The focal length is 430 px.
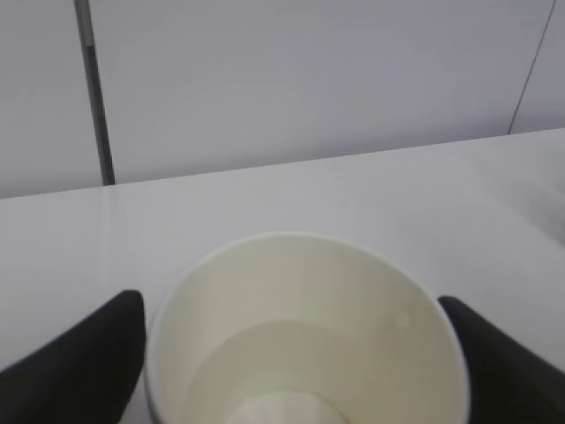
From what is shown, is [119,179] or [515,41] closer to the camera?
[119,179]

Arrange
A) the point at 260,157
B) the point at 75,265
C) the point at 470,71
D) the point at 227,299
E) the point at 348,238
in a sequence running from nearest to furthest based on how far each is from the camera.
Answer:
the point at 227,299 < the point at 75,265 < the point at 348,238 < the point at 260,157 < the point at 470,71

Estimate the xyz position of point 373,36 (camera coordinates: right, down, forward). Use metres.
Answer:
(0.070, -0.123, 0.335)

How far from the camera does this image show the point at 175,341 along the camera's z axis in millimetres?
108

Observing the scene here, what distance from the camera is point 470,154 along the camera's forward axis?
15.47 inches

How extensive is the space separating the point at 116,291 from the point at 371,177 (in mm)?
206

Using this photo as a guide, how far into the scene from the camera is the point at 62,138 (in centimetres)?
28.8

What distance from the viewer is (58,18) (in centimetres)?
25.2

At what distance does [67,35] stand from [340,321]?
232mm

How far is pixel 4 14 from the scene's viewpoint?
0.796 feet

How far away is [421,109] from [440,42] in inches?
2.26

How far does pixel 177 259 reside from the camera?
244mm

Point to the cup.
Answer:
(300, 345)

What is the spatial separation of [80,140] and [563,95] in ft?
1.51

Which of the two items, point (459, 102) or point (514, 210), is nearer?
point (514, 210)

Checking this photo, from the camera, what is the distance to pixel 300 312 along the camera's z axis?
0.14 meters

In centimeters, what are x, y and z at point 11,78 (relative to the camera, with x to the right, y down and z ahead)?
(-16.1, -7.1, 26.0)

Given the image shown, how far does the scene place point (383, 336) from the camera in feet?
0.41
